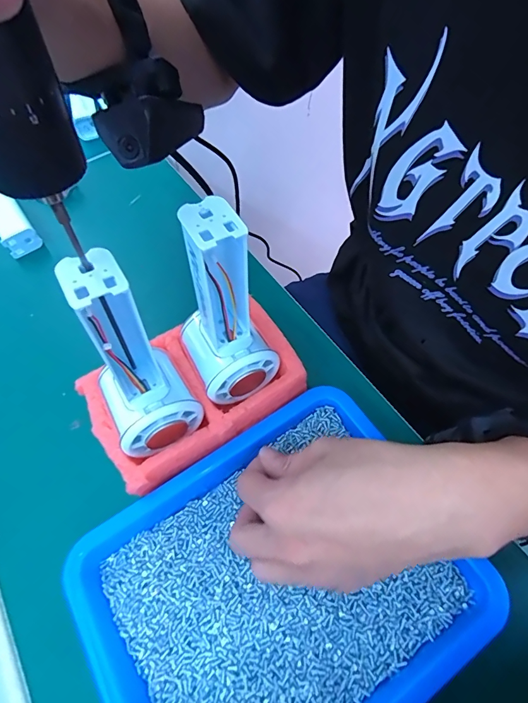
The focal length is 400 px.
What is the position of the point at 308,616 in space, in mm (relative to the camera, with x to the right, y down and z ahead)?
(27, 158, 236)

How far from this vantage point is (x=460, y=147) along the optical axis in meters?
0.235

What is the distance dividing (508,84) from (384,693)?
324 millimetres

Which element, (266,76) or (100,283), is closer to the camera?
(100,283)

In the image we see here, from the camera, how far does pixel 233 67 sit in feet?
0.901

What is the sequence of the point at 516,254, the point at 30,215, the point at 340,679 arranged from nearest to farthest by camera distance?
1. the point at 340,679
2. the point at 516,254
3. the point at 30,215

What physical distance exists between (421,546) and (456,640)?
0.085 meters

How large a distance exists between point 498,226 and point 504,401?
0.491 ft

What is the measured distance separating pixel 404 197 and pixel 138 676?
343 millimetres

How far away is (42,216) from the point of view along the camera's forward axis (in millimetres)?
402

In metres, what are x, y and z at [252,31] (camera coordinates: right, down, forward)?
(-0.007, -0.206, 0.255)

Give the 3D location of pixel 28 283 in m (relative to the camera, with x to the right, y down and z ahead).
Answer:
(-0.247, -0.071, 0.415)

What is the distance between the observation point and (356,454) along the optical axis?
0.201 metres

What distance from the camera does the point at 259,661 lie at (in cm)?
22.9

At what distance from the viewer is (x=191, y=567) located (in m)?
0.256

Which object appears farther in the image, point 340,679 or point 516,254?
point 516,254

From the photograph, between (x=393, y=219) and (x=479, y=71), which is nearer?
(x=479, y=71)

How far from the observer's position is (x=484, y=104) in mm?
212

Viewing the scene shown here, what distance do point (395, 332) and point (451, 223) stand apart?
13.7cm

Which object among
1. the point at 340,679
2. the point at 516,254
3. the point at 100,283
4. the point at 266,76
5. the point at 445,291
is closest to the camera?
the point at 100,283

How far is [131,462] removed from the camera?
0.255 m

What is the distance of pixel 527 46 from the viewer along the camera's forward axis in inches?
7.18
